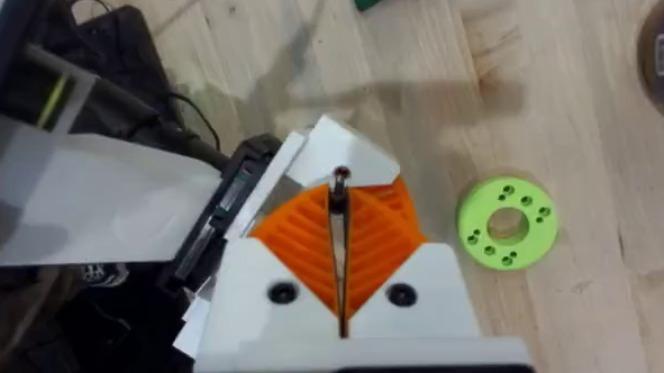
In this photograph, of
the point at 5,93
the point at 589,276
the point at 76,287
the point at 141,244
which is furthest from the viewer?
the point at 76,287

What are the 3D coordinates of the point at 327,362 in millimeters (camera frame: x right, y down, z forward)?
(-1, 40, 94)

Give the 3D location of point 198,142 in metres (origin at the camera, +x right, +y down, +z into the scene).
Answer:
(-0.080, -0.027, 0.246)

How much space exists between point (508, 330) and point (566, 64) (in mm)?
265

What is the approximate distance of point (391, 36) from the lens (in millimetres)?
377

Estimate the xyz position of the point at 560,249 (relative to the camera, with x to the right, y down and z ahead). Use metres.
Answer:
(0.221, 0.062, 0.398)

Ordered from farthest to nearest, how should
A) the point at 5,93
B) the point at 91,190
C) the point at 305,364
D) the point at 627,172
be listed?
the point at 627,172, the point at 91,190, the point at 5,93, the point at 305,364

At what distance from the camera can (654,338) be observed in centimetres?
40.5

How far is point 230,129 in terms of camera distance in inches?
16.36

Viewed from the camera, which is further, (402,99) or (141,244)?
(402,99)

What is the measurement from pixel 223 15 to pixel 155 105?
0.109 meters

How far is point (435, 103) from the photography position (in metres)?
0.385

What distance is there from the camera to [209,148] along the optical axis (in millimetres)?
246

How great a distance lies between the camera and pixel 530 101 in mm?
373

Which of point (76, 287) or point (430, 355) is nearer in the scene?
point (430, 355)

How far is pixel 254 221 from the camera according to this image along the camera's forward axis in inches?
9.01

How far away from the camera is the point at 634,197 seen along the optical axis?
1.244 feet

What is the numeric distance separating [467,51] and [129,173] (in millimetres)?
309

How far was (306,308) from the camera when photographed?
11.6 cm

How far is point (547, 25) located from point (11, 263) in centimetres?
40.7

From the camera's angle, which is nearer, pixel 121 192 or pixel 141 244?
pixel 121 192

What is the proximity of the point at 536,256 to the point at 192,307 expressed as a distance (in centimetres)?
30.9

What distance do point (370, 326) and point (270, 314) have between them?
0.028m
